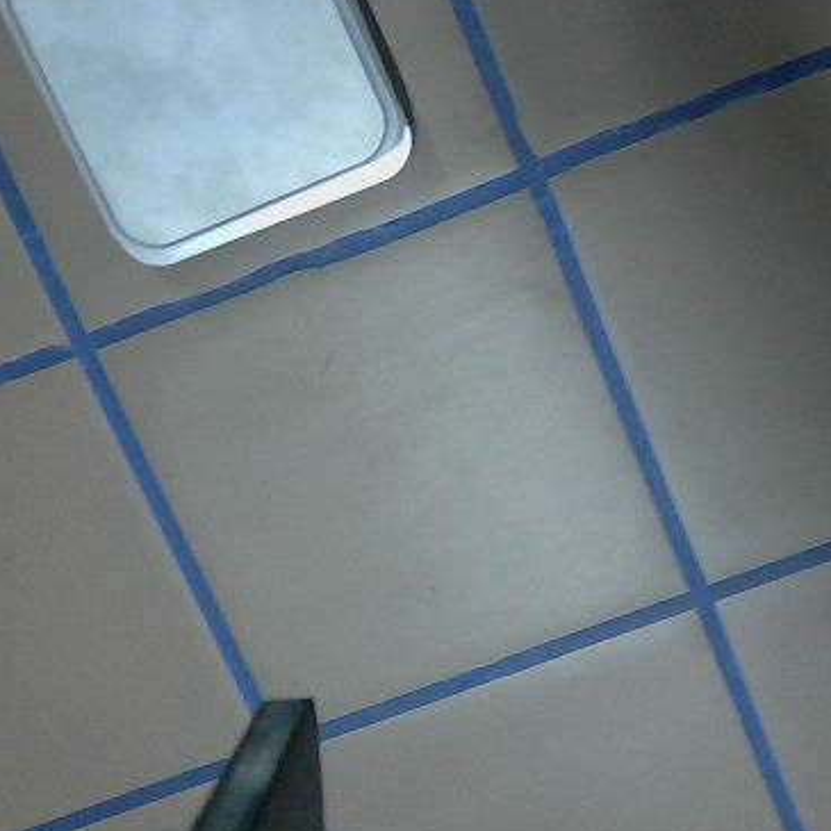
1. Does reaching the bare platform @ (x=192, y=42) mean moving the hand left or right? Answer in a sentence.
In this image, the bare platform @ (x=192, y=42) sits on the gripper's left.
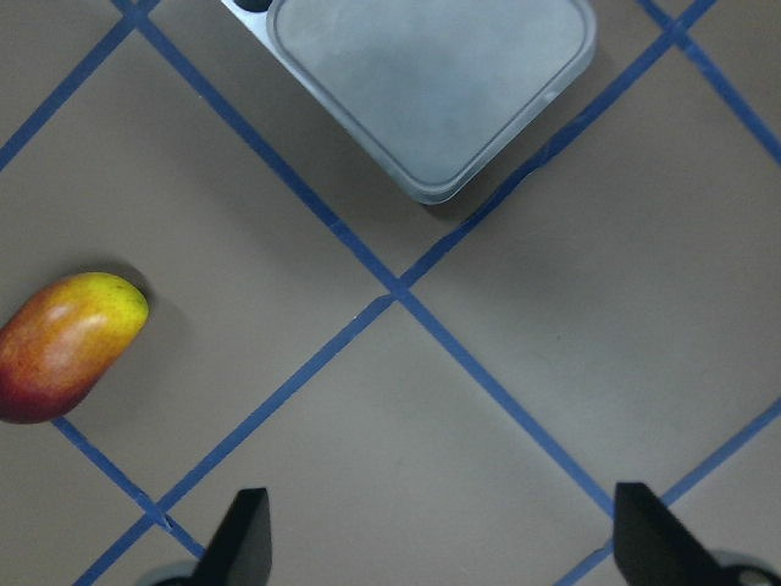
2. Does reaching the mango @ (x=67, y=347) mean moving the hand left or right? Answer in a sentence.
In this image, the mango @ (x=67, y=347) sits on the gripper's left.
